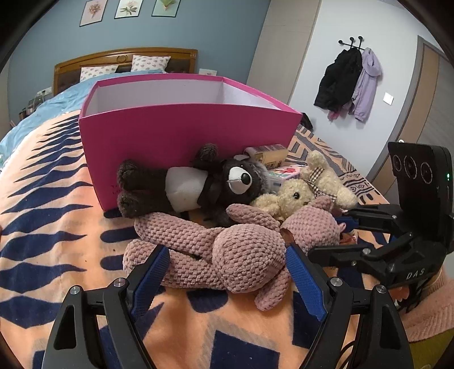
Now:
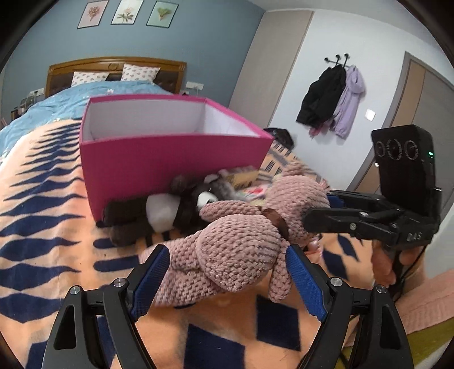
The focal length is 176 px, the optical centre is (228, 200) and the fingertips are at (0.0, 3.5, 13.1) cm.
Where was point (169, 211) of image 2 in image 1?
[193, 186]
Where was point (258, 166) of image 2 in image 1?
[286, 146]
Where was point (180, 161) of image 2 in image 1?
[202, 133]
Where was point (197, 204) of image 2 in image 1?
[229, 179]
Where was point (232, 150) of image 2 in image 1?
[259, 124]
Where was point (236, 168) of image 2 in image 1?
[265, 146]
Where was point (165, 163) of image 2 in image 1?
[185, 135]
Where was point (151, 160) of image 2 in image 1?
[169, 131]
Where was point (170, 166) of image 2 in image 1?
[192, 138]
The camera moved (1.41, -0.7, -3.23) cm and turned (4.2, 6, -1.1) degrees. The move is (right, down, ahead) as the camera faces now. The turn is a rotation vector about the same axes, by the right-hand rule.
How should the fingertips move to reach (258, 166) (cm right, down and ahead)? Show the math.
Same point in image 1: (286, 146)
Lens distortion: small
Corrected for the turn = (286, 146) rotated by (-4.2, -6, 1.1) degrees = (266, 162)
Shift in x = 266 − 258 = 8 px, too small to triangulate
Depth ≈ 31.5 cm
Right of the camera ≈ 5.5 cm
Down from the camera ≈ -6.2 cm
Offset = (right, down, depth) − fingertips = (5.5, -6.2, 31.5) − (0.0, 3.5, 13.1) = (5.5, -9.7, 18.4) cm
Between the fingers? no
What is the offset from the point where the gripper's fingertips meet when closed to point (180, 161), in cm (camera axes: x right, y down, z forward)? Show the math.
Same point in image 1: (202, 133)
Lens distortion: small
Corrected for the turn = (202, 133) rotated by (-4.2, -6, 1.1) degrees = (185, 146)
Shift in y = 146 − 161 = -15 px
Pixels from centre = 146 − 200 = -54 px
Depth = (focal length × move down − pixels from centre × move ahead) / shift = (176 × (-0.7) − (-54) × (-3.23)) / (-15) = (-123.2 − 174.42) / (-15) = -297.62 / (-15) = 19.8 cm
Right of the camera ≈ -5.7 cm
Down from the camera ≈ -4.6 cm
Offset = (right, down, depth) − fingertips = (-5.7, -4.6, 19.8) − (0.0, 3.5, 13.1) = (-5.7, -8.1, 6.7) cm
Between the fingers? no
